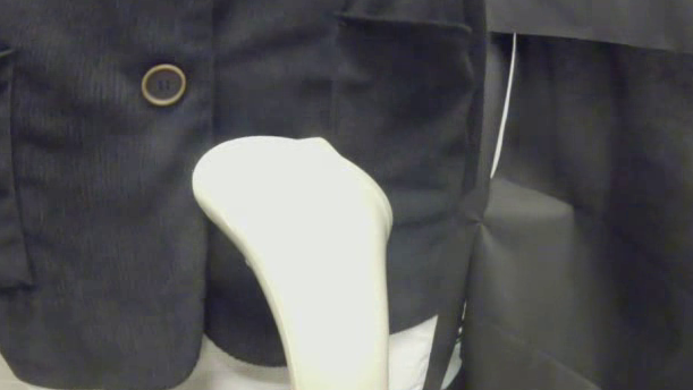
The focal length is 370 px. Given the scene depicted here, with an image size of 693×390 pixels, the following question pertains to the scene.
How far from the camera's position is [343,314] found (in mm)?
123

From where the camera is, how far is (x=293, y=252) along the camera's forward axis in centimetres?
13.5

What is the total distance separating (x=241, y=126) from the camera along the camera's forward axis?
0.166 meters

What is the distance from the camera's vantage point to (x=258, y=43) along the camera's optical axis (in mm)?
156

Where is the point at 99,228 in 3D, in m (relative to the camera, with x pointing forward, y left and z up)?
(0.141, 0.115, -0.012)

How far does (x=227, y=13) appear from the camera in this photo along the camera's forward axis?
148 mm

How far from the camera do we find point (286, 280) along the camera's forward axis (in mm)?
130

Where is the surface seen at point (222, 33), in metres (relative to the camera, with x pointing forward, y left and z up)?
(0.150, 0.057, 0.091)

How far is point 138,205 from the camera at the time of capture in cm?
14.9

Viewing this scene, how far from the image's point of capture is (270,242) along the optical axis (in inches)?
5.43

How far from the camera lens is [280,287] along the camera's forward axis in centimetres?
12.9
